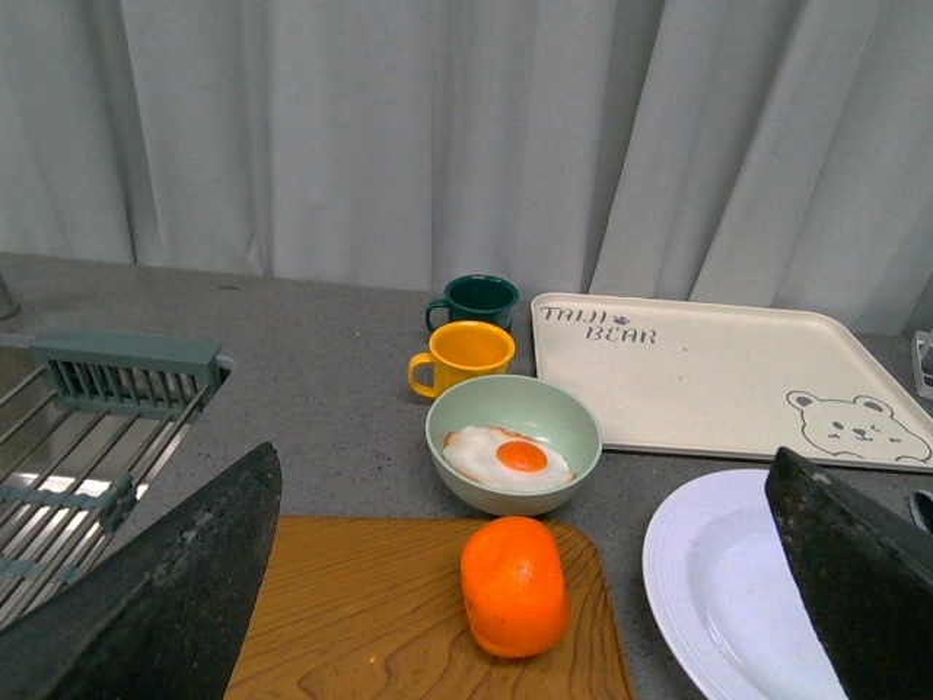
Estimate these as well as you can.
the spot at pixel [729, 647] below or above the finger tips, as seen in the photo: Below
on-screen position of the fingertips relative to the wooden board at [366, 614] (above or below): Above
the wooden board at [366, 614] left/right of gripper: Left
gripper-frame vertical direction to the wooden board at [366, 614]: Down
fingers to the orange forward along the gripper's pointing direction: 12.7 centimetres
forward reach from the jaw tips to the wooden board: 14.9 centimetres
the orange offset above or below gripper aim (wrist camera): 19.0 centimetres down
